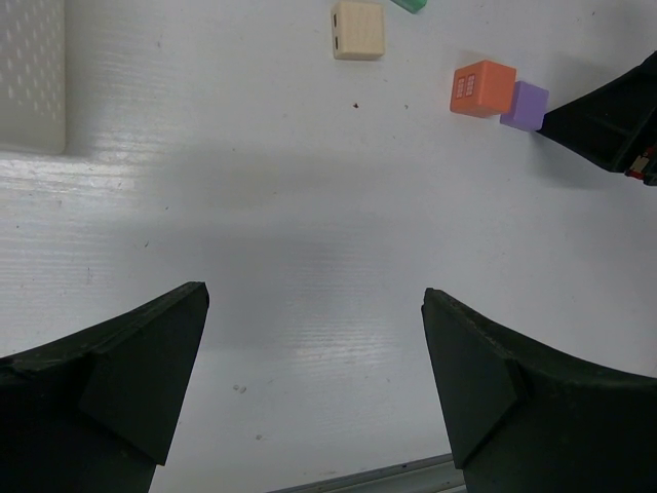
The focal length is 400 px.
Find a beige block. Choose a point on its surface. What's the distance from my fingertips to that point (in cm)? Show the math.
Where the fingertips would meet: at (311, 295), depth ≈ 14.9 cm
Beige block: at (356, 21), depth ≈ 24.2 cm
Ahead = object depth - fingertip depth = 24.2 - 14.9 = 9.3 cm
Right of the fingertips ≈ 2.3 cm
Down from the fingertips ≈ -15.5 cm
Total distance = √(ahead² + right² + down²) = √(9.3² + 2.3² + (-15.5)²) = 18.2 cm
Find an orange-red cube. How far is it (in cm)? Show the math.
Location: (482, 91)
Edge pixels: (454, 84), (513, 93)
Size in the image = √((513 - 454)² + (93 - 84)²) = 60 px
Actual size ≈ 4.0 cm
Distance = focal length × actual size / size in the image = 400 × 4.0 / 60 = 26.7 cm
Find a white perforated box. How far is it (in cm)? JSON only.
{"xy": [33, 92], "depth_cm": 15.8}
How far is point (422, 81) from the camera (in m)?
0.280
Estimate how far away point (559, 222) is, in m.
0.353
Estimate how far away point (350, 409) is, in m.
0.303
